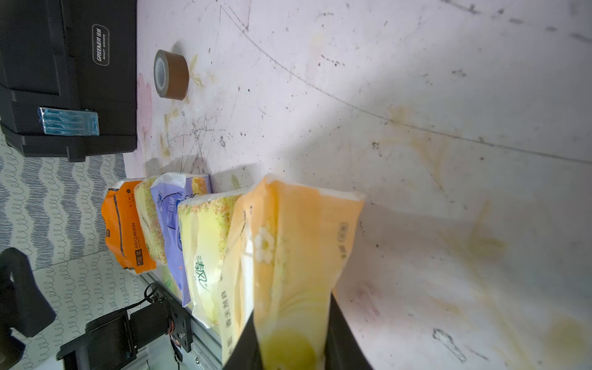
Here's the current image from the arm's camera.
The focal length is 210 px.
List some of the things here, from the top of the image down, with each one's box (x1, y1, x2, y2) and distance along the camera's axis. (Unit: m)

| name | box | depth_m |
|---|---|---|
| brown tape roll | [154, 50, 189, 100] | 0.267 |
| purple tissue packet | [150, 173, 211, 307] | 0.272 |
| yellow tissue packet | [177, 189, 247, 328] | 0.195 |

